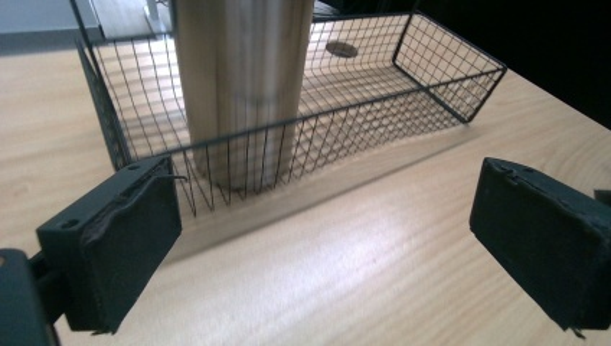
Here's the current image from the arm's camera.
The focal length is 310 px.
**Question:** Quick one: depth of the spot at (461, 186)? No need to be exact. Say it as you would aloud.
**Answer:** thirty centimetres

**Question:** Let me check the distance from the cylinder at (241, 87) to the spot at (189, 265). No need to be exact. Say it as you would aloud.
**Answer:** thirteen centimetres

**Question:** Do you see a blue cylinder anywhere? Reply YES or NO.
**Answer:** NO

